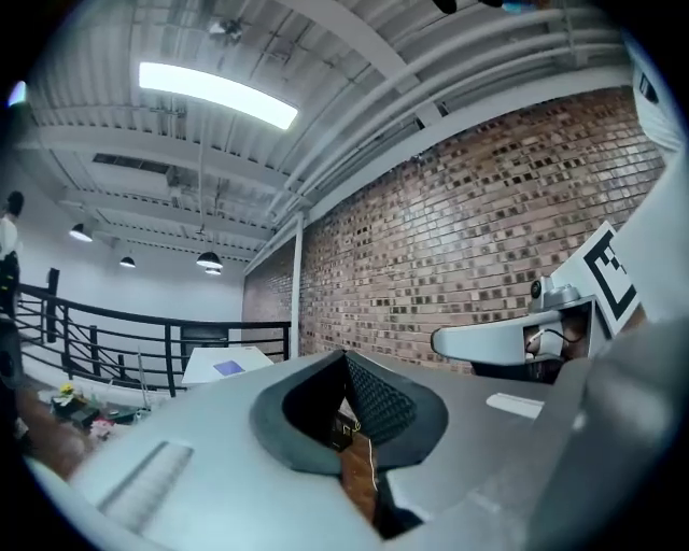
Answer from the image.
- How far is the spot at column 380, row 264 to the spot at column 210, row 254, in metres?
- 2.984 m.
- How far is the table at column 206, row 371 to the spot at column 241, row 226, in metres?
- 3.256 m.
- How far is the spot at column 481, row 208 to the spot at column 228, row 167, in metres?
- 2.456 m.
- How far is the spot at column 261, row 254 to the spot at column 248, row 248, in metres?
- 1.313 m.
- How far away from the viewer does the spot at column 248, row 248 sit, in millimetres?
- 4750 mm.
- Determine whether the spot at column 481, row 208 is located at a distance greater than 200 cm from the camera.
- No.
